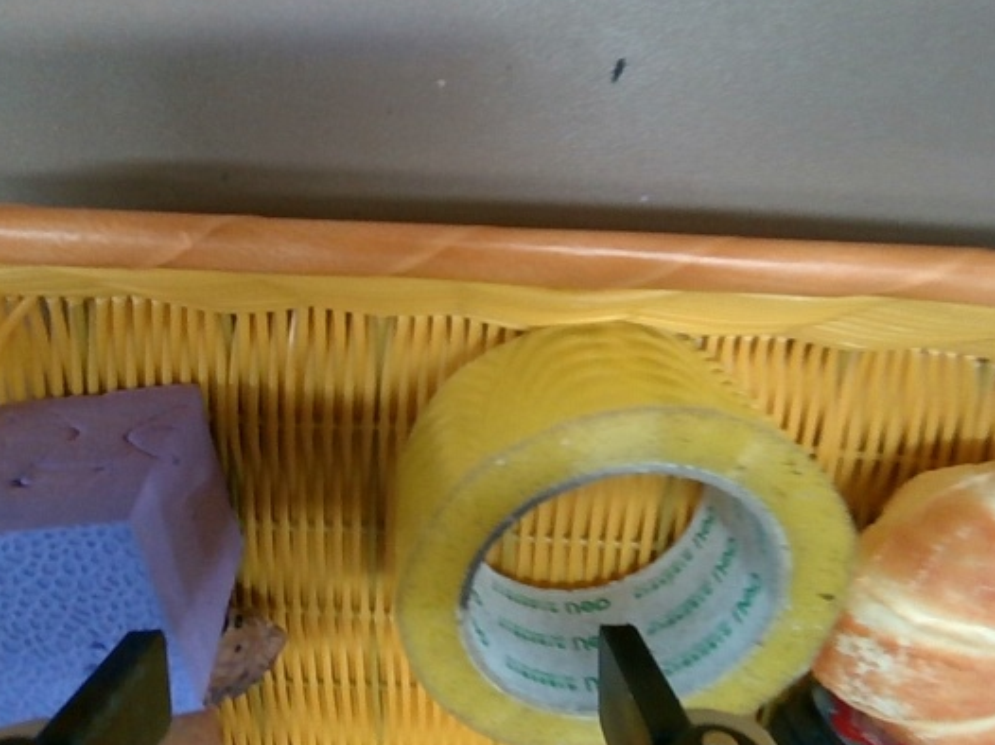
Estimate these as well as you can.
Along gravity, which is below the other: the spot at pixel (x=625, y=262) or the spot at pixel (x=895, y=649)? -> The spot at pixel (x=895, y=649).
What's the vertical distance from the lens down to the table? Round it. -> Approx. 20 cm.
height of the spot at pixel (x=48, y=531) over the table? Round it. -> Approx. 7 cm.
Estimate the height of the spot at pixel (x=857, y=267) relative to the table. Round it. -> Approx. 7 cm.
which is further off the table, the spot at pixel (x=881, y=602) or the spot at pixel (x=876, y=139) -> The spot at pixel (x=881, y=602).
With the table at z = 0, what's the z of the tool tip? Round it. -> Approx. 7 cm.
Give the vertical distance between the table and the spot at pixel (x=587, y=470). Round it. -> Approx. 6 cm.
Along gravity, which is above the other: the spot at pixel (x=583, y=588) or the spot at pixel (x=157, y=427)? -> The spot at pixel (x=157, y=427).
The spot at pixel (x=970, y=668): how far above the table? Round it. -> Approx. 5 cm.
